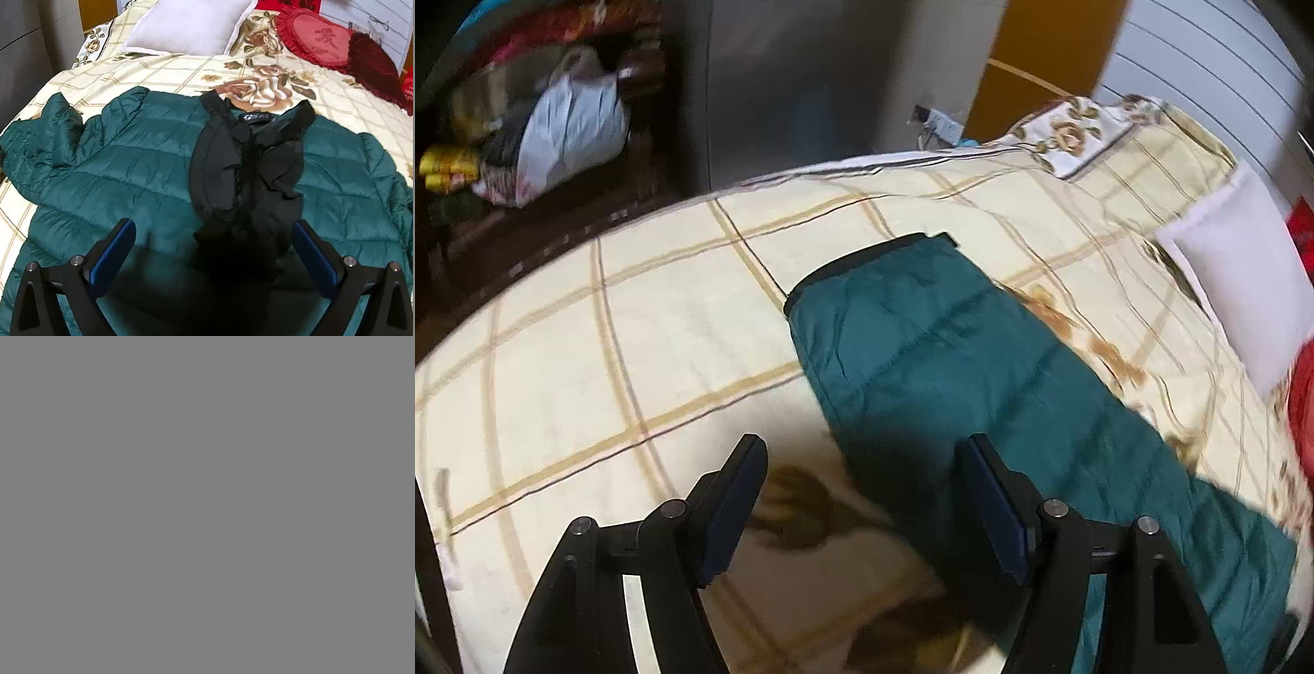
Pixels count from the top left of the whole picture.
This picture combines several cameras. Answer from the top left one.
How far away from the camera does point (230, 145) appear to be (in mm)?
199

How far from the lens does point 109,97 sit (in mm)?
347

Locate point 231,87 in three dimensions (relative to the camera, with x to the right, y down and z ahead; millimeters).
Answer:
(50, -161, 347)

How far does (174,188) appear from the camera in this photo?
0.17 metres

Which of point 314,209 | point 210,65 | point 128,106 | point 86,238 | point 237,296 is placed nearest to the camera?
point 237,296

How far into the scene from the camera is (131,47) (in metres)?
0.54

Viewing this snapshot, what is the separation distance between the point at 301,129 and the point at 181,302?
229 millimetres

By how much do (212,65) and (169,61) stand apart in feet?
0.45

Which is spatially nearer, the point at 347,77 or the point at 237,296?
the point at 237,296

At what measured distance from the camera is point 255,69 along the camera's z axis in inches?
16.67

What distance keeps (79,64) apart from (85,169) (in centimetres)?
79.3

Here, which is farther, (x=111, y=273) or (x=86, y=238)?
(x=86, y=238)

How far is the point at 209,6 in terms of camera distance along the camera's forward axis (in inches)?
18.62

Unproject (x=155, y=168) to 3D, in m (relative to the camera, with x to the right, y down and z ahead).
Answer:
(-0.051, 0.000, 0.183)

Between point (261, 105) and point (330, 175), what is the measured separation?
7.10 inches

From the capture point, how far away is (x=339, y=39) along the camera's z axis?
1.797 ft

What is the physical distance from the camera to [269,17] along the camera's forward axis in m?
0.63

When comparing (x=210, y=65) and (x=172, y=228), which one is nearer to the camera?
(x=172, y=228)

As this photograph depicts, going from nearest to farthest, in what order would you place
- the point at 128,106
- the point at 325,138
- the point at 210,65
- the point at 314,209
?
the point at 314,209 → the point at 325,138 → the point at 128,106 → the point at 210,65

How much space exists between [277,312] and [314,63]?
0.89 m

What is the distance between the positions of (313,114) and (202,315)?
10.60 inches

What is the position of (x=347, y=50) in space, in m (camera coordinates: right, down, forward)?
(0.651, -0.547, 0.552)

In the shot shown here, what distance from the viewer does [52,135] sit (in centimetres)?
18.7
